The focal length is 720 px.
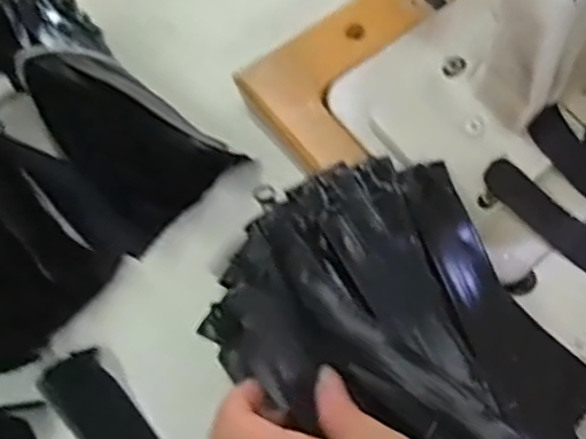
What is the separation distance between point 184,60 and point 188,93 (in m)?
0.04

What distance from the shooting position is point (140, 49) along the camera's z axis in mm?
573

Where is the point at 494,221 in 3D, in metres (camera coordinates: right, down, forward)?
(0.120, 0.002, 0.418)

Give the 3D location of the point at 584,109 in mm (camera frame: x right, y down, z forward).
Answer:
(184, -69, 429)

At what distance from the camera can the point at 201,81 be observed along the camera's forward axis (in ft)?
1.80

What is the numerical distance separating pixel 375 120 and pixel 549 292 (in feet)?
0.51

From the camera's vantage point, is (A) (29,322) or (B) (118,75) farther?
(B) (118,75)

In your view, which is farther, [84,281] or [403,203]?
[84,281]

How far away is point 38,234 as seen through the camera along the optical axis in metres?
0.48

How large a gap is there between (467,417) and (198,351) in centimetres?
16.7

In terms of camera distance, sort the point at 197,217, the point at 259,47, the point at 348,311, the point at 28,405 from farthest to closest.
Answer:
the point at 259,47 → the point at 197,217 → the point at 28,405 → the point at 348,311

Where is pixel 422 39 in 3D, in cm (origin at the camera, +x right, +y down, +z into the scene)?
(8.8, -12.4, 48.2)

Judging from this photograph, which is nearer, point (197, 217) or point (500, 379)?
point (500, 379)

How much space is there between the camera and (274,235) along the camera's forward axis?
40.8 centimetres

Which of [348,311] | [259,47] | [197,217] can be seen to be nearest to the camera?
[348,311]

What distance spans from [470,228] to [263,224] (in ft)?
0.38

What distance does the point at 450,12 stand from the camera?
1.583 ft

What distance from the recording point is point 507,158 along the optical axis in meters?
0.43

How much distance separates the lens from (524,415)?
13.85 inches

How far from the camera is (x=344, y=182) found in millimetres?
412

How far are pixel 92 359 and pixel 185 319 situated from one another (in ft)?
0.17

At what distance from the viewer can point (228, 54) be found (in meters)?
0.56

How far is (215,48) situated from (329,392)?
308 millimetres
